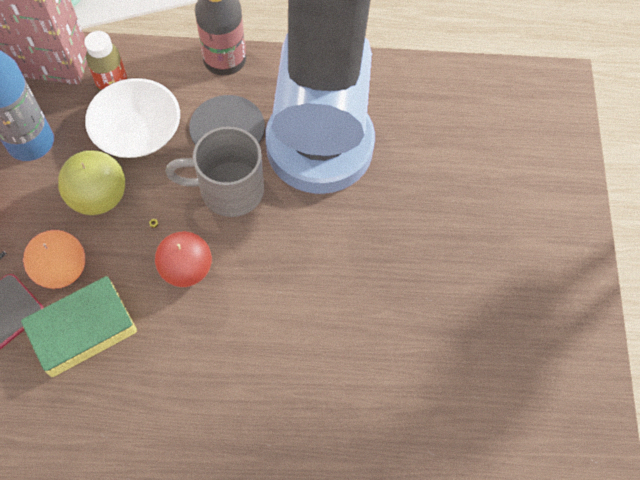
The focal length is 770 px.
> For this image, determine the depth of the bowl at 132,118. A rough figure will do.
100 cm
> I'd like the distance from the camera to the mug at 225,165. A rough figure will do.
97 cm
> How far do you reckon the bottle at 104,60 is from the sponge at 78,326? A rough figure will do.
33 cm
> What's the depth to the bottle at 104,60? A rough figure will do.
95 cm
